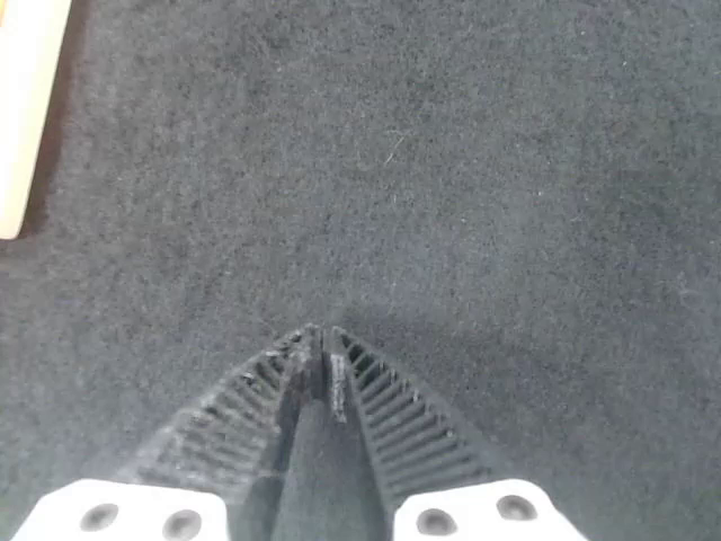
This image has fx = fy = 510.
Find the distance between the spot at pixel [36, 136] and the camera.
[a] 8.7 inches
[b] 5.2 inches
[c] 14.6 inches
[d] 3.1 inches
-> b
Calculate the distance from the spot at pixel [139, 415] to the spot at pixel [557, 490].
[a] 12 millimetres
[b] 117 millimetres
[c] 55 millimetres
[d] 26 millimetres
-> b
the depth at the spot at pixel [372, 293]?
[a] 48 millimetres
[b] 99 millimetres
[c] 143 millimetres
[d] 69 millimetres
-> c
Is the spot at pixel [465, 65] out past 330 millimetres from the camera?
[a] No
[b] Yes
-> a
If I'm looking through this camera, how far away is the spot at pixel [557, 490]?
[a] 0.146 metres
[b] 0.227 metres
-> a
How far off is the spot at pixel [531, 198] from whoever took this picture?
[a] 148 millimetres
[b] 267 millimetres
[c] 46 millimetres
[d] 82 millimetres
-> a
